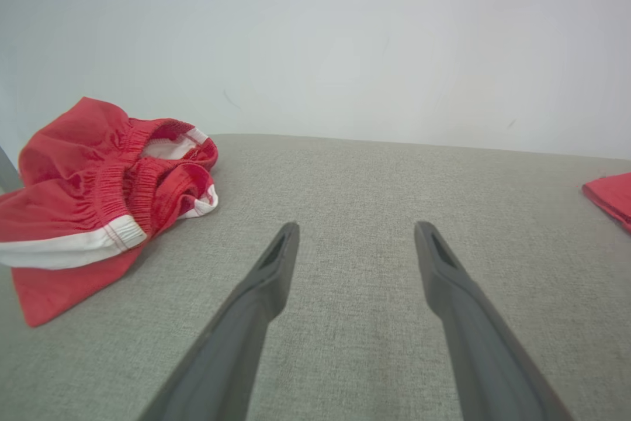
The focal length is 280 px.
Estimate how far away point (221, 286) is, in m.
0.20
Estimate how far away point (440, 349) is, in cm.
17.1
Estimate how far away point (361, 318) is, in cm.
18.6
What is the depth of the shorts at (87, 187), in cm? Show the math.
True size ≈ 12.0 cm
Opposite edges: (44, 127), (137, 256)
Size in pixels = √((137 − 44)² + (256 − 127)²) = 159 px
Distance from the camera = focal length × true size ÷ size in pixels = 280 × 12.0 ÷ 159 = 21.1 cm
